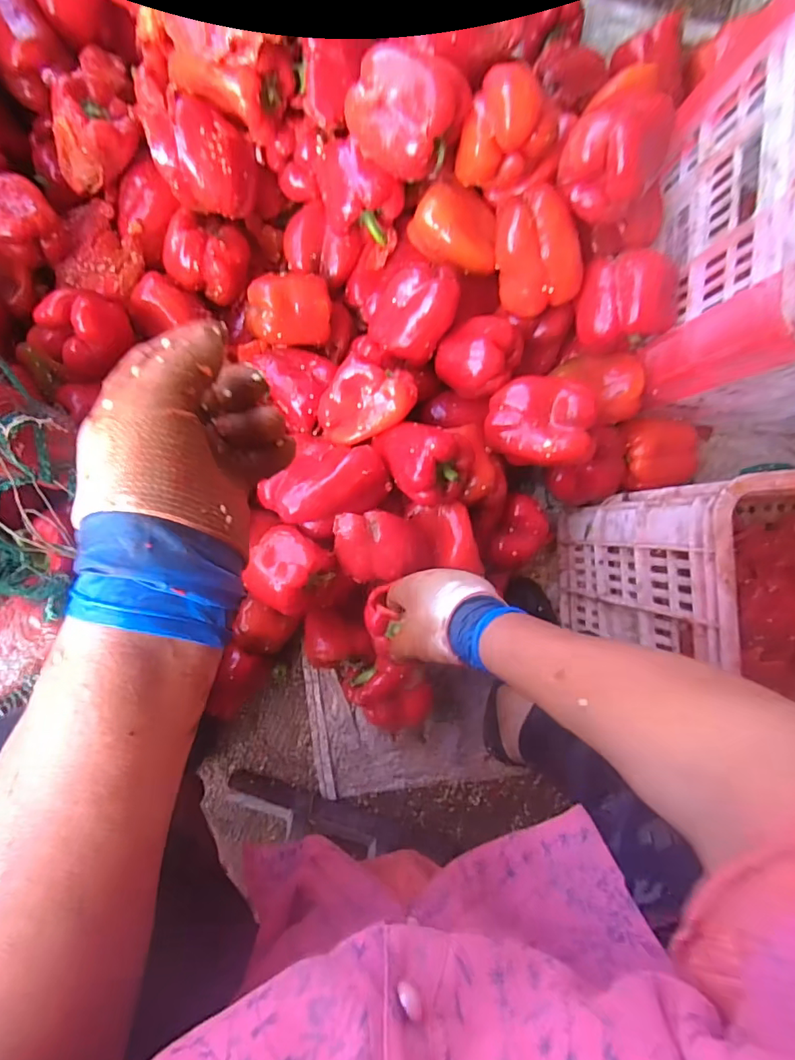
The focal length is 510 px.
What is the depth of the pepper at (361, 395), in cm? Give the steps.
Endpoints: (320, 400), (417, 400)
True size ≈ 10.9 cm
Apparent size = 417 − 320 = 97 px
Distance from the camera = focal length × true size ÷ apparent size = 510 × 10.9 ÷ 97 = 57.3 cm
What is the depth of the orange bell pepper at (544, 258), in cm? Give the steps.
Endpoints: (530, 187), (545, 310)
True size ≈ 13.6 cm
Apparent size = √((545 − 530)² + (310 − 187)²) = 124 px
Distance from the camera = focal length × true size ÷ apparent size = 510 × 13.6 ÷ 124 = 55.9 cm
